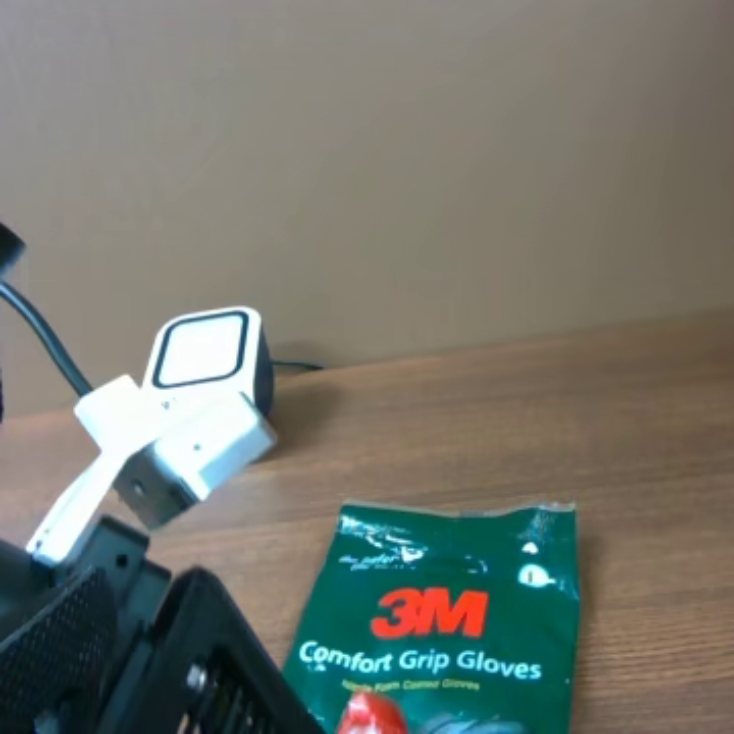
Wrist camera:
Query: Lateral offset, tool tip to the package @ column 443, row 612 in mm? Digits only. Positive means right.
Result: 3
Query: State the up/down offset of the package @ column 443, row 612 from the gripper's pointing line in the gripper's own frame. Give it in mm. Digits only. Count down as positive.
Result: 168
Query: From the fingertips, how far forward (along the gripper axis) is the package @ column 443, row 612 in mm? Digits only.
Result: 167
